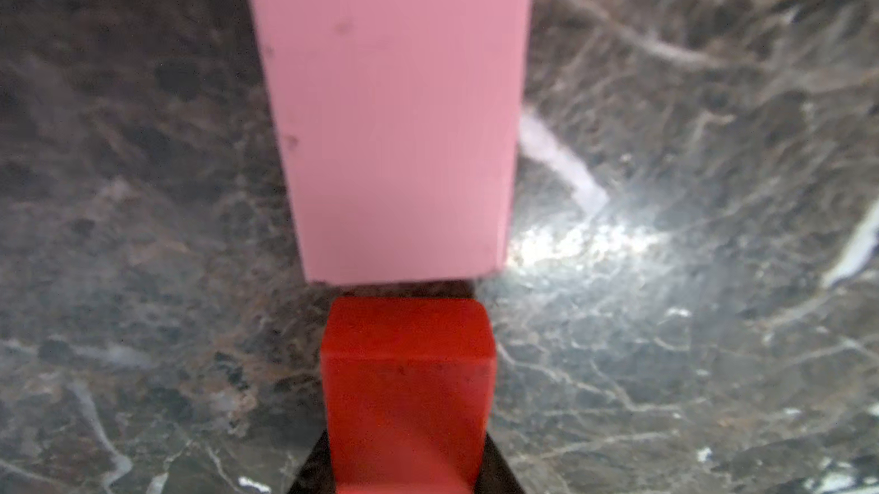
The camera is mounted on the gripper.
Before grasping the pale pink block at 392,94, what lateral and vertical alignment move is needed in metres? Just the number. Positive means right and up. -0.001, 0.082
